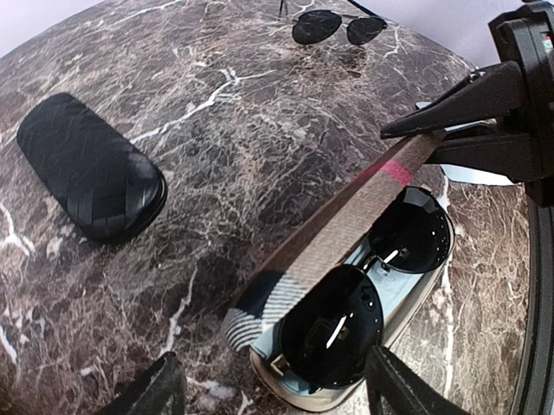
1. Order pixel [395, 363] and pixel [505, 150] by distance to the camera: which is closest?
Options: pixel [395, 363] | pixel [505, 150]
pixel [395, 363]
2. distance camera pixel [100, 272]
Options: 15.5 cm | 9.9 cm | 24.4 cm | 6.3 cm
15.5 cm
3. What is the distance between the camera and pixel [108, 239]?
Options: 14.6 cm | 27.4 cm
14.6 cm
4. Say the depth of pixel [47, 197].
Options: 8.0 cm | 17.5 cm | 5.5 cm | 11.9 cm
17.5 cm
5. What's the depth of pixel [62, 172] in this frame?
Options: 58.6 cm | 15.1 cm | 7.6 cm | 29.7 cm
15.1 cm
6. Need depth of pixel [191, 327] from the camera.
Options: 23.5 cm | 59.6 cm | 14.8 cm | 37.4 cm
14.8 cm
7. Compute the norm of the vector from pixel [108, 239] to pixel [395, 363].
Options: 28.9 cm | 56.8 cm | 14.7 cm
14.7 cm
